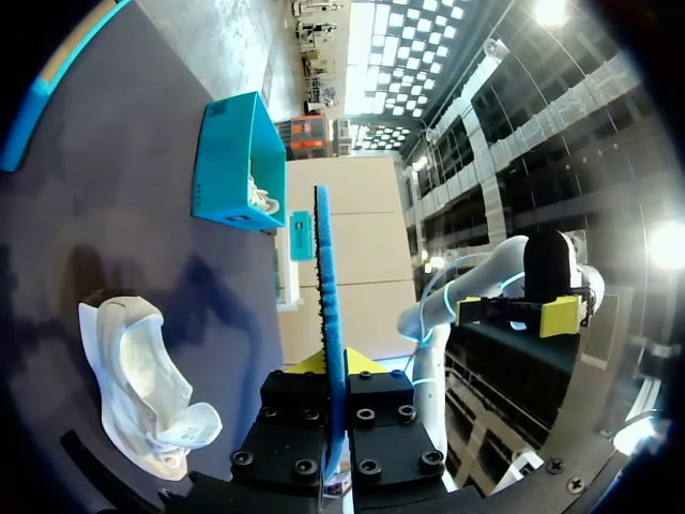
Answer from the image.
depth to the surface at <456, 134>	534 centimetres
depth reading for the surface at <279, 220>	74 centimetres
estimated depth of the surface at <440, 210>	651 centimetres
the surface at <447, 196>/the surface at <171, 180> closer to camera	The surface at <171, 180>
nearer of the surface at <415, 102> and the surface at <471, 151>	The surface at <471, 151>
